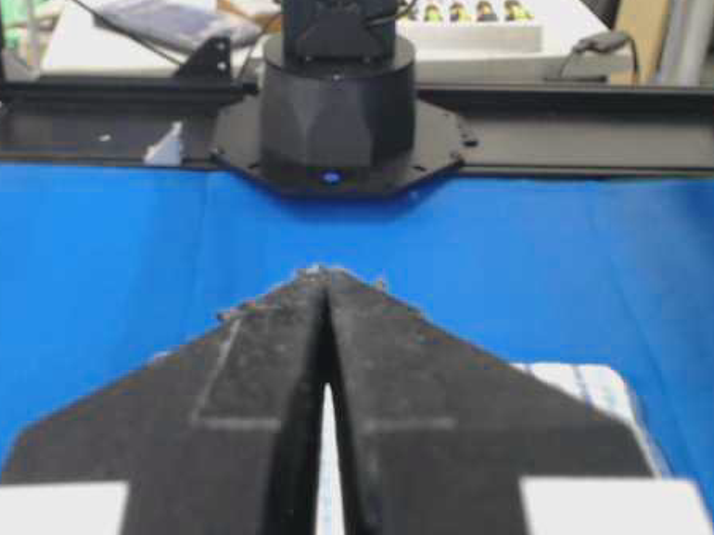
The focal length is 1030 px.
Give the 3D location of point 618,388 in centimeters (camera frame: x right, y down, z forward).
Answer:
(15.2, 7.0, 60.6)

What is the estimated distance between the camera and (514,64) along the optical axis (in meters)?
1.140

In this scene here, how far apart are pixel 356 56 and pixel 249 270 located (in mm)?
190

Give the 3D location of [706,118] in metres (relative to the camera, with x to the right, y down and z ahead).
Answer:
(0.329, -0.140, 0.978)

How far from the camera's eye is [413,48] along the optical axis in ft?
2.674

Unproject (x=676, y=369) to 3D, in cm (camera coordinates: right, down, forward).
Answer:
(19.5, 6.2, 63.5)

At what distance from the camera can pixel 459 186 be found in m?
0.825

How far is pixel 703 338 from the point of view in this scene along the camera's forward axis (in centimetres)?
66.4

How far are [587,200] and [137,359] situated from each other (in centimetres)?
39.1

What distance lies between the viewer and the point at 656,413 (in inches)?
23.53

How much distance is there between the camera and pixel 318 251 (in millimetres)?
728

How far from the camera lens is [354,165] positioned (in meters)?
0.805

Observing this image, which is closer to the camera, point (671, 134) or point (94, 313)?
point (94, 313)

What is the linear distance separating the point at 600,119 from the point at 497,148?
5.05 inches

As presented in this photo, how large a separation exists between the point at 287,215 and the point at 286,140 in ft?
0.229

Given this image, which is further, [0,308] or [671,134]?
[671,134]

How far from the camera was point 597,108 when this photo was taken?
981 mm

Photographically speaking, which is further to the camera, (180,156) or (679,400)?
(180,156)

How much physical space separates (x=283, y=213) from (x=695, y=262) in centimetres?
30.1

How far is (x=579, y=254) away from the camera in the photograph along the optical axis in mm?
746

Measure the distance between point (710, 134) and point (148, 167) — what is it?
1.657 ft
